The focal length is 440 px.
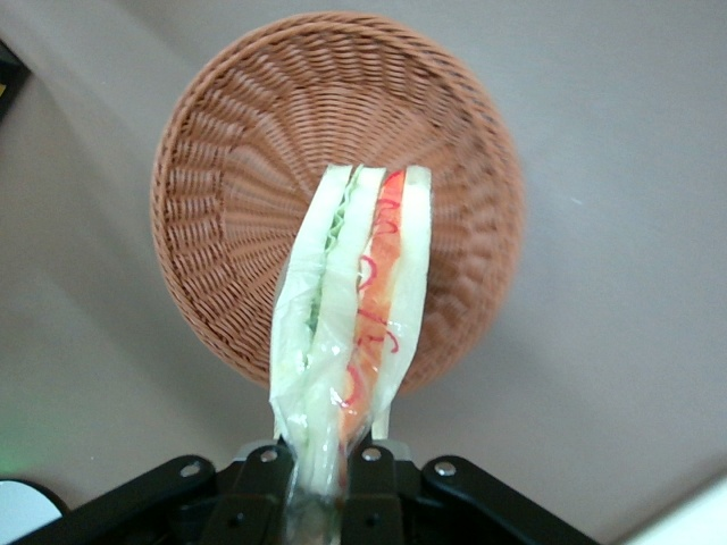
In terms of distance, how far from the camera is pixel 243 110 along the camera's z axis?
1.197ft

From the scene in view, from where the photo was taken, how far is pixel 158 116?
407mm

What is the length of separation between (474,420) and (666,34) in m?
0.335

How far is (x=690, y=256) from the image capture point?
33.7 cm

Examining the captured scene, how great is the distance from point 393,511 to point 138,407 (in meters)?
0.463

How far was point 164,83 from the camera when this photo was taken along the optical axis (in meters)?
0.400

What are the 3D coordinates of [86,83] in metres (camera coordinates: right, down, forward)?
(-0.266, -0.185, 0.416)

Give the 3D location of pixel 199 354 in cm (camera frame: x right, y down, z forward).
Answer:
(-16.8, 7.7, 44.2)

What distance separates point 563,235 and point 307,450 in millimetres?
301

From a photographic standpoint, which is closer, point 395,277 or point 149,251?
point 395,277

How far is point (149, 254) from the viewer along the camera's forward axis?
434mm

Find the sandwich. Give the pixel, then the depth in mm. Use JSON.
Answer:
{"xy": [354, 312], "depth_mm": 144}

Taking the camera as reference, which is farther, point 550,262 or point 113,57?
point 113,57

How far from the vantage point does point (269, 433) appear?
44.0 cm

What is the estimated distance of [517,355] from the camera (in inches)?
14.85

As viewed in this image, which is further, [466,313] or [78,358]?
[78,358]

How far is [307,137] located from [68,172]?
0.841 feet

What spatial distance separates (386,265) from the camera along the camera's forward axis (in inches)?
6.13

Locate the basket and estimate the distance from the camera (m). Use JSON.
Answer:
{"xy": [227, 182], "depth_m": 0.391}
